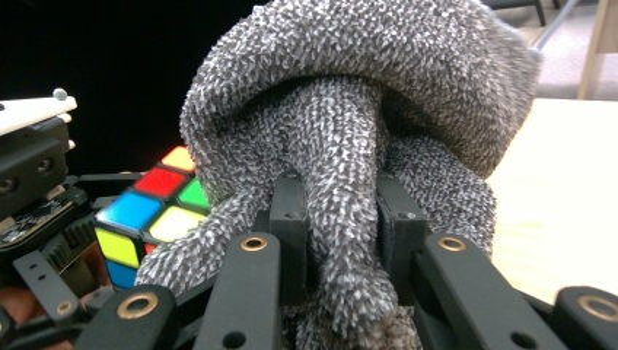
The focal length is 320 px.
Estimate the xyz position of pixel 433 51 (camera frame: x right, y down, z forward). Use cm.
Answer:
(3.2, -3.2, 8.1)

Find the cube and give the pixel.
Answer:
(149, 215)

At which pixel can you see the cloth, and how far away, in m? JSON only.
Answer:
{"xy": [365, 137], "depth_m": 0.083}

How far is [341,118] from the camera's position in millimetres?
83

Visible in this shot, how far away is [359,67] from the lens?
0.267 ft

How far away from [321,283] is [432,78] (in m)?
0.059

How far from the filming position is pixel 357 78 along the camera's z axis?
3.34 inches

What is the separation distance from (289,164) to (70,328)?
0.128 m

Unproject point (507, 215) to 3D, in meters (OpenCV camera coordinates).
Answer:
(0.178, 0.036, 0.281)

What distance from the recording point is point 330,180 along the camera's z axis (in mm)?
79

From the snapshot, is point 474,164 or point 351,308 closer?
point 351,308

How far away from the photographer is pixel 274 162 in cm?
9.4

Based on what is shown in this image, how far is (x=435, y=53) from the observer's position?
0.081 m

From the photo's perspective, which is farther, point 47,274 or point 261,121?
point 47,274

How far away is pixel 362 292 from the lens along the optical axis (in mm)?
69

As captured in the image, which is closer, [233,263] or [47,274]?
[233,263]

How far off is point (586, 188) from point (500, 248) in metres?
0.109

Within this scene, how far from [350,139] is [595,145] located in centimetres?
37.5

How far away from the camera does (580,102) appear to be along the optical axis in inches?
15.49
